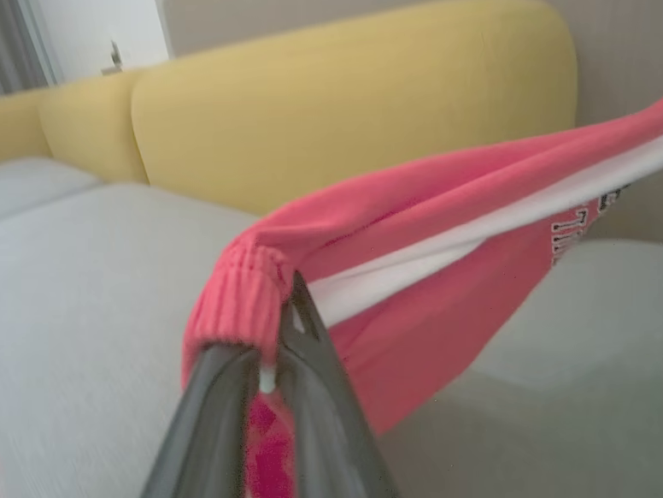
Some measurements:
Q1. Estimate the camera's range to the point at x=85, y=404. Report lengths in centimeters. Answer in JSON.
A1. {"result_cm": 40.1}

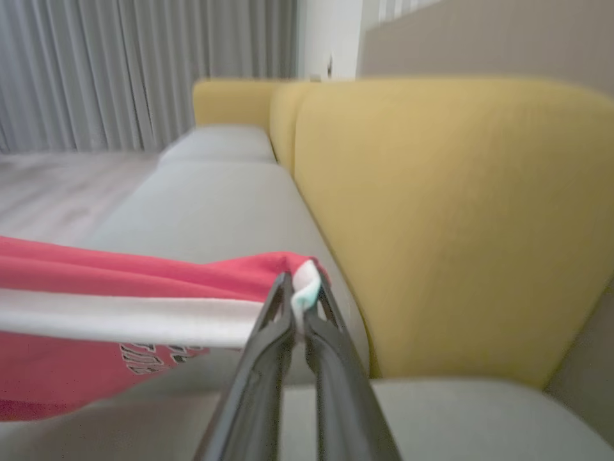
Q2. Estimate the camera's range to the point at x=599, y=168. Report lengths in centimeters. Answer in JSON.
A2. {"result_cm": 35.8}

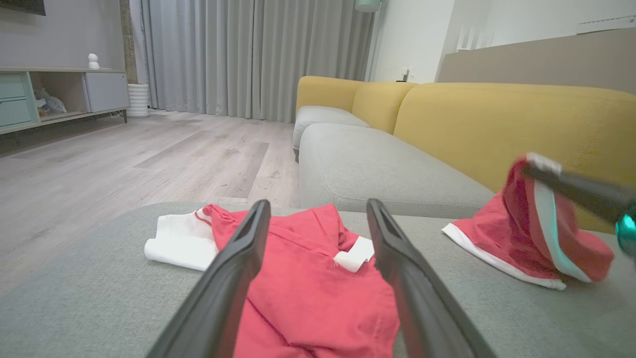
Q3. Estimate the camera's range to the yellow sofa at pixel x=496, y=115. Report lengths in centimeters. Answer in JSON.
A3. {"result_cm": 80.8}

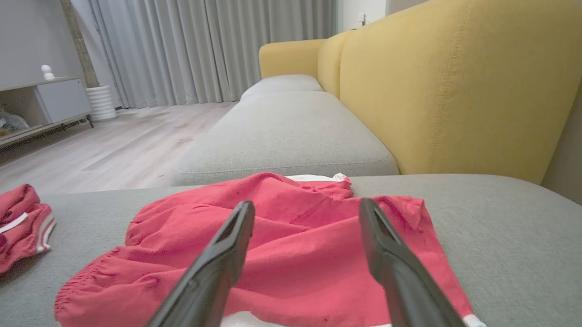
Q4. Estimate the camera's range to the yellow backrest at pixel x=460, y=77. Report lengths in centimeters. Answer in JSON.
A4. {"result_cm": 47.3}

